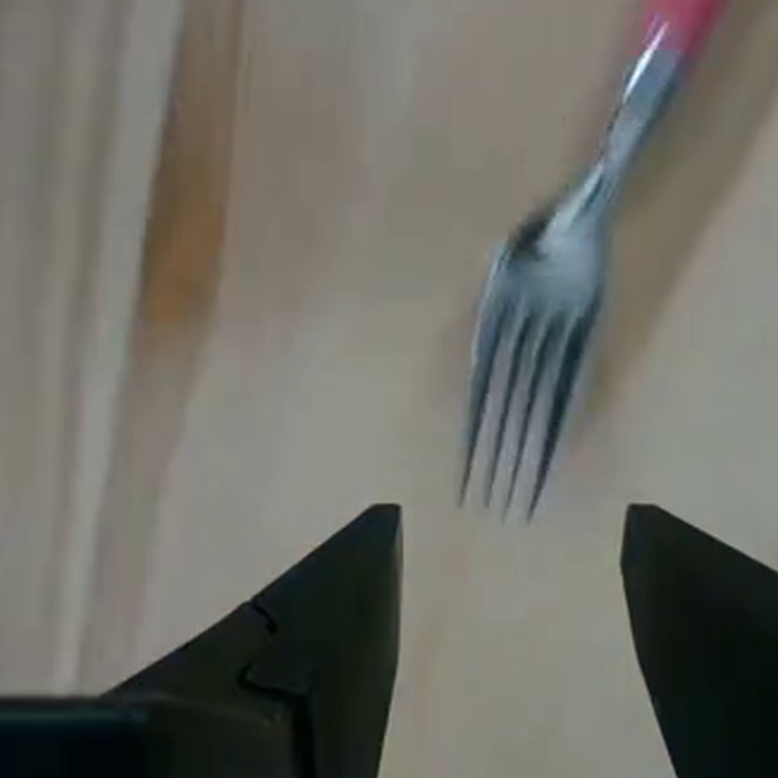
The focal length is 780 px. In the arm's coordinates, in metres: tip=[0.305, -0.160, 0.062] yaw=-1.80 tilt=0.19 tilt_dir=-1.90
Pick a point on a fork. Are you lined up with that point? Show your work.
Fork: pixel (542, 287)
Spot straight below the gripper: (438, 373)
Gap right in the picture ≈ 0.025 m
Gap up in the picture ≈ 0.019 m
Picture right, in the arm's axes = (cos(yaw), sin(yaw)) = (cos(-1.80), sin(-1.80)) = (-0.227, -0.974)
Picture up, in the arm's axes = (-sin(yaw), cos(yaw)) = (0.974, -0.227)
Move = gap right × picture right + gap up × picture up = 0.025 × (-0.227, -0.974) + 0.019 × (0.974, -0.227) = (0.013, -0.029) m
Target = tip + move = (0.305, -0.160) + (0.013, -0.029) = (0.318, -0.189) m
Length of the move = √(0.013² + (-0.029)²) = 0.032 m
Lined up (within 0.02 m)? 0.032 ≥ 0.02, so no
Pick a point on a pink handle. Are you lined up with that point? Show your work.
Pink handle: pixel (693, 13)
Spot straight below the gripper: (438, 373)
Gap right in the picture ≈ 0.054 m
Gap up in the picture ≈ 0.076 m
Picture right, in the arm's axes = (cos(yaw), sin(yaw)) = (cos(-1.80), sin(-1.80)) = (-0.227, -0.974)
Picture up, in the arm's axes = (-sin(yaw), cos(yaw)) = (0.974, -0.227)
Move = gap right × picture right + gap up × picture up = 0.054 × (-0.227, -0.974) + 0.076 × (0.974, -0.227) = (0.062, -0.070) m
Target = tip + move = (0.305, -0.160) + (0.062, -0.070) = (0.367, -0.230) m
Length of the move = √(0.062² + (-0.070)²) = 0.094 m
Lined up (within 0.02 m)? 0.094 ≥ 0.02, so no
